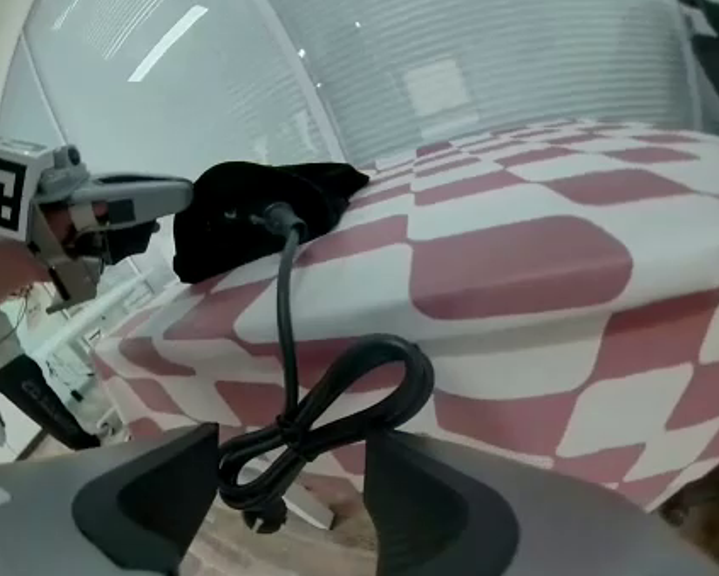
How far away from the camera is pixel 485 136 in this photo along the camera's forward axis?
1.649ft

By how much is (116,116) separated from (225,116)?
19.52 inches

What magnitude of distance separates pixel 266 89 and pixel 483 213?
689 millimetres

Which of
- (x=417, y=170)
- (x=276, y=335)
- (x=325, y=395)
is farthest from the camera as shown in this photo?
(x=417, y=170)

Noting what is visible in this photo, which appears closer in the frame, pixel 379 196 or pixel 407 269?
pixel 407 269

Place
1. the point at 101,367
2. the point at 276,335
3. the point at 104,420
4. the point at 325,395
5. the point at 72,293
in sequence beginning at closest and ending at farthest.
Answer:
the point at 325,395 < the point at 276,335 < the point at 72,293 < the point at 101,367 < the point at 104,420

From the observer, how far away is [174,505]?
0.046m

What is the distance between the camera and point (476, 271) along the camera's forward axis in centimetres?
9.9

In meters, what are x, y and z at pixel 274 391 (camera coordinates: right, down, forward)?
(-0.048, 0.061, 0.137)

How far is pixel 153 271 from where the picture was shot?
2.905ft

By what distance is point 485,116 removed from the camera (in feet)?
1.773

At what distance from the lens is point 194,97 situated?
21.84 inches

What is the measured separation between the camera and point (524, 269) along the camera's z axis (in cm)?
8.9

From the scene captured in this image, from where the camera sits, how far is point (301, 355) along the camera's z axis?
0.375 ft

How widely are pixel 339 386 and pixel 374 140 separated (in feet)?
2.168

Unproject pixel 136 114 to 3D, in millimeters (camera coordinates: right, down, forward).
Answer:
(-704, -619, 567)

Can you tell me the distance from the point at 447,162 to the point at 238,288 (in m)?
0.340

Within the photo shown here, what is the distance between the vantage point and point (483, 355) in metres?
0.102

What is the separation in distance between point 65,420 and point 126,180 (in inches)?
61.82

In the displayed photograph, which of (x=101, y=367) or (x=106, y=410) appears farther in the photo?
(x=106, y=410)

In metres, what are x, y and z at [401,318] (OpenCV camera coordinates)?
(0.016, 0.011, 0.099)

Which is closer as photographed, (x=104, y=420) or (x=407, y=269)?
(x=407, y=269)

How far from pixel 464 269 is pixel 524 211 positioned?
0.064 meters
